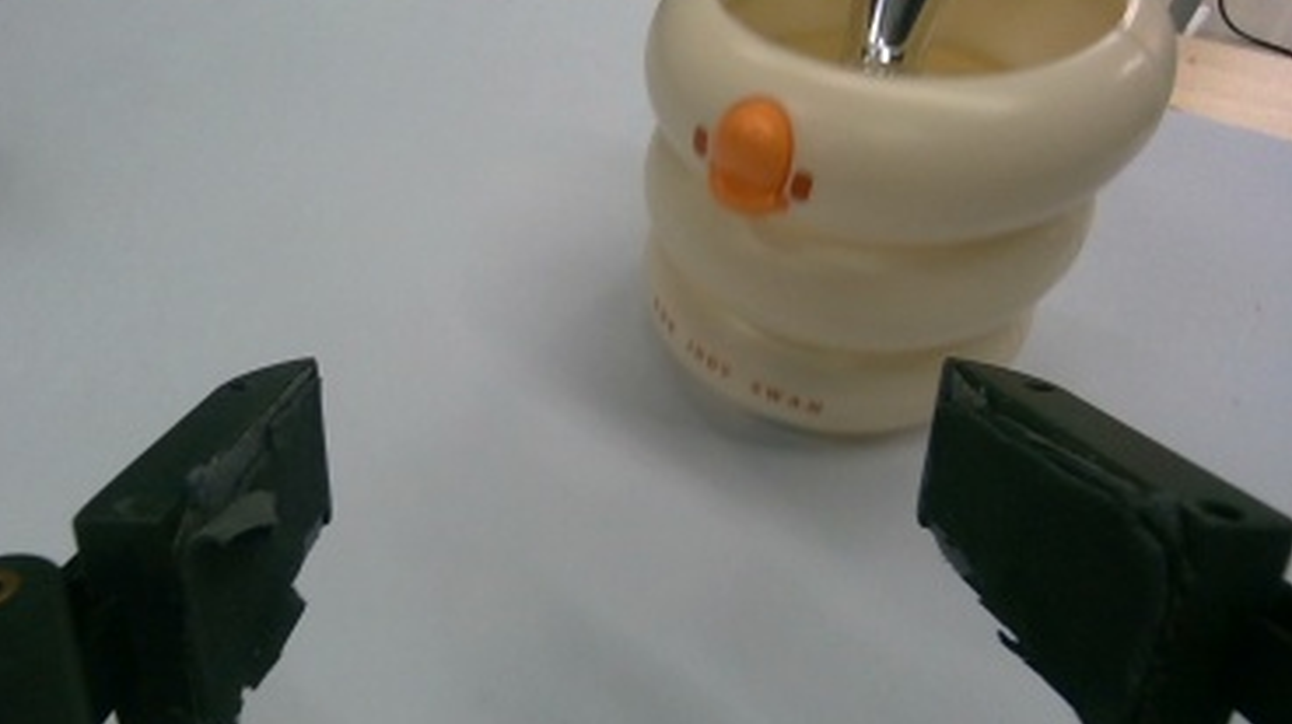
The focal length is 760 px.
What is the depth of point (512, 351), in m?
0.23
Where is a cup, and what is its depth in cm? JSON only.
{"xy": [884, 211], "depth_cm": 13.8}
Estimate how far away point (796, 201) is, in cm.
14.1
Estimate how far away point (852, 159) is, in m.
0.13
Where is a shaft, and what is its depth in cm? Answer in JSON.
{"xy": [901, 1], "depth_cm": 17.6}
